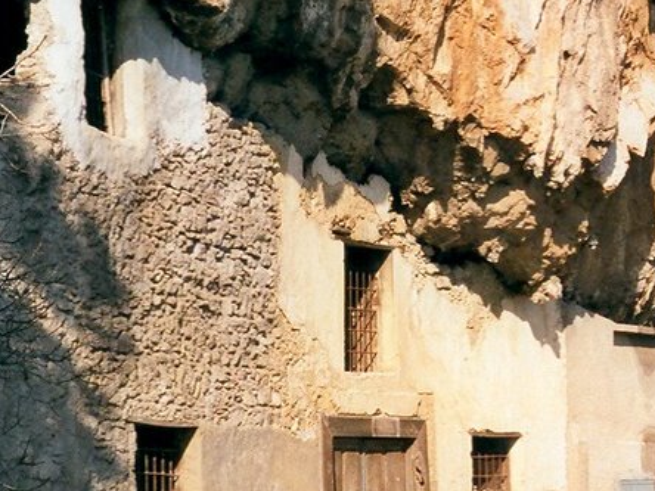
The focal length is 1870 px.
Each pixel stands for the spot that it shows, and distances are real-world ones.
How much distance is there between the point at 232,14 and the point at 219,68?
0.69 metres

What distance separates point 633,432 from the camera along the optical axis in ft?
82.8

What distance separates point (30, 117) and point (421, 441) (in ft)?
23.9

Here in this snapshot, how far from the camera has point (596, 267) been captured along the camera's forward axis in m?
24.8

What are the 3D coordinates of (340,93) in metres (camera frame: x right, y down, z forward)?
(0.14, -1.65, 20.41)

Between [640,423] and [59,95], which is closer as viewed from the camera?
[59,95]

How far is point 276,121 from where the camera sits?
2026 cm

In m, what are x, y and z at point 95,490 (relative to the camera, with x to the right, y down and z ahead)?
(-2.14, 2.25, 17.14)

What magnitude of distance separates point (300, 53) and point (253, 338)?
3.05 metres

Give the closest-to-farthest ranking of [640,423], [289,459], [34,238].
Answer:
[34,238] < [289,459] < [640,423]

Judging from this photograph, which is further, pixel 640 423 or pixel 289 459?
pixel 640 423

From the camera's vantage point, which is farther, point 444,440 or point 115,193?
point 444,440

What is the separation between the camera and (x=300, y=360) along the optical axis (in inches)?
798

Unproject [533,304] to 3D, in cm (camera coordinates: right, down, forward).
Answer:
(267, 77, 2423)

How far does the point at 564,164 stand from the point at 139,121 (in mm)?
6121

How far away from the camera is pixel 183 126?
1881cm

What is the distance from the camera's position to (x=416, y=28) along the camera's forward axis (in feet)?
68.3

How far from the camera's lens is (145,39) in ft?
60.3

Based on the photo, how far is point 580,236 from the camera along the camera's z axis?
23749 mm

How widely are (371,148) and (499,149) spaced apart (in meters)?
1.60

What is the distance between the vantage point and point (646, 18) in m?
23.4

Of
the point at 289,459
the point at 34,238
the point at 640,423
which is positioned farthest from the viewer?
the point at 640,423

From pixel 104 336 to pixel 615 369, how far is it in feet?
31.8
